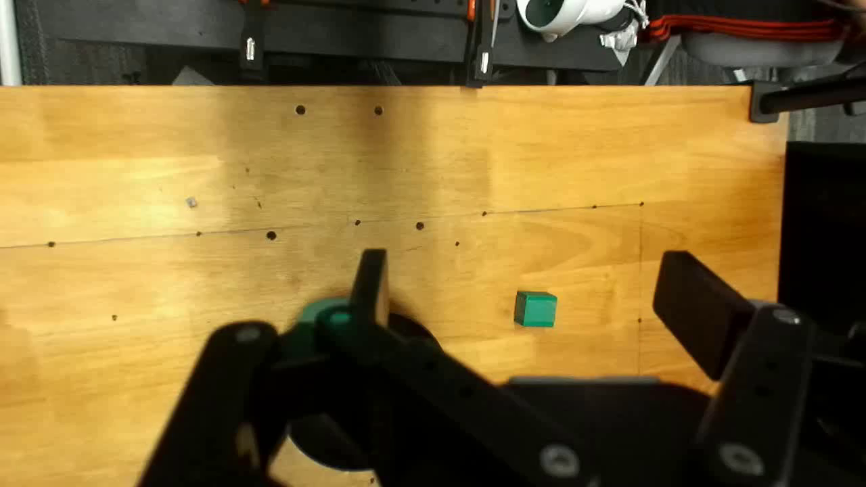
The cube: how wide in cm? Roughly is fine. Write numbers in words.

five centimetres

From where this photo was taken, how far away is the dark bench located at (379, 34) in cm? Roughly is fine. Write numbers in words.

fifty-eight centimetres

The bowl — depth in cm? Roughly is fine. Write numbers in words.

fifty centimetres

